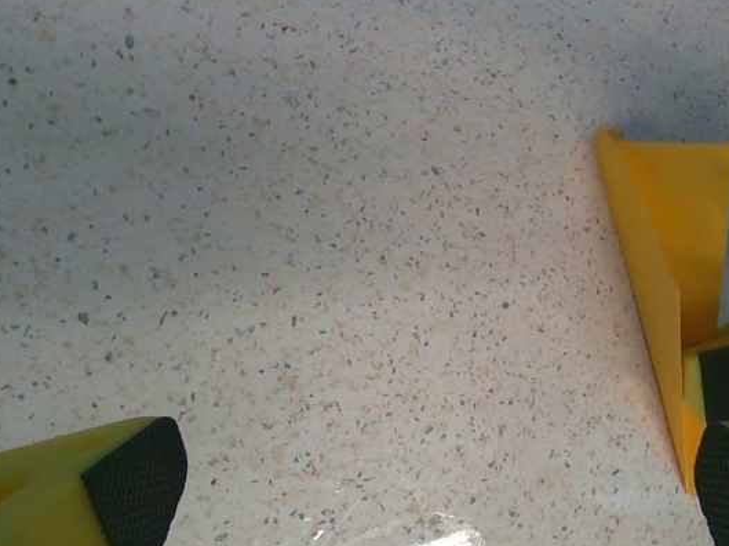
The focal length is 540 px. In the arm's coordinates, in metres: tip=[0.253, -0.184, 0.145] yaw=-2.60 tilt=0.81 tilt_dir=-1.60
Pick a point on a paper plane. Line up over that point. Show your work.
Paper plane: pixel (673, 230)
Where the gripper would land: (270, 394)
Error right in the image ≈ 0.210 m
Error up in the image ≈ 0.083 m
Image right, in the arm's axes = (cos(yaw), sin(yaw)) = (cos(-2.60), sin(-2.60)) = (-0.857, -0.516)
Image up, in the arm's axes = (-sin(yaw), cos(yaw)) = (0.516, -0.857)
Move = error right × image right + error up × image up = 0.210 × (-0.857, -0.516) + 0.083 × (0.516, -0.857) = (-0.137, -0.179) m
New position = tip + move = (0.253, -0.184) + (-0.137, -0.179) = (0.116, -0.363) m
Distance to move = √((-0.137)² + (-0.179)²) = 0.225 m
Lined up already (within 0.02 m)? 0.225 ≥ 0.02, so no
